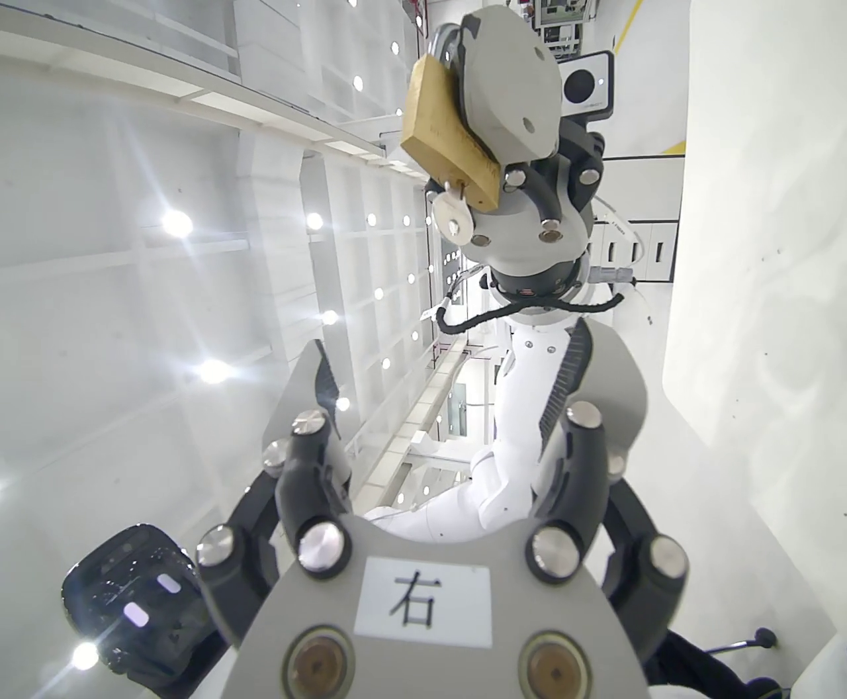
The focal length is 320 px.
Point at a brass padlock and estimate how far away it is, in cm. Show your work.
Location: (445, 132)
Edge pixels: (410, 80), (477, 207)
Apparent span = √((477 - 410)² + (207 - 80)²) = 144 px
Real span ≈ 5.1 cm
Distance = focal length · real span / apparent span = 320 · 5.1 / 144 = 11.3 cm
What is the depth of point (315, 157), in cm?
417.9
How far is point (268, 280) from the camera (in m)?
3.439
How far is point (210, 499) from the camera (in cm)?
298.8
